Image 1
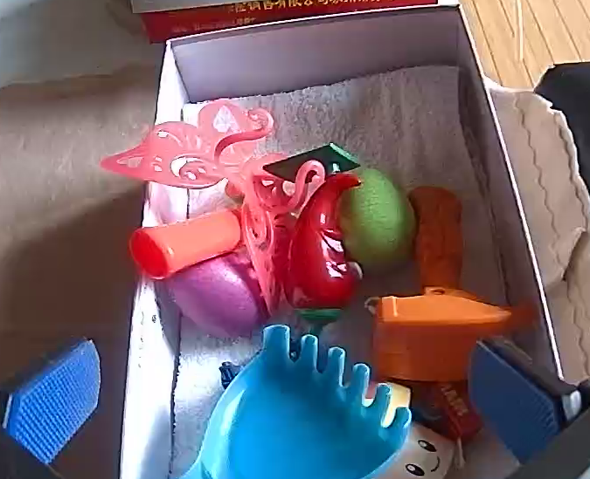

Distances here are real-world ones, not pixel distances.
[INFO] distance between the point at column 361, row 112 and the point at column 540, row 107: 13.0cm
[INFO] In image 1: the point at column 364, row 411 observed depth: 29.1cm
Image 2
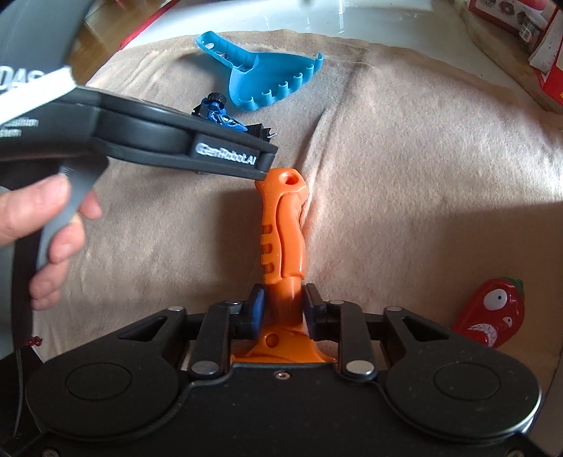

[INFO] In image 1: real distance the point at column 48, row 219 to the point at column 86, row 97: 13.7cm
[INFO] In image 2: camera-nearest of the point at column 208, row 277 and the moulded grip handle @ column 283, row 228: the moulded grip handle @ column 283, row 228
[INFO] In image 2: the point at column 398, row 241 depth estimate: 16.7cm
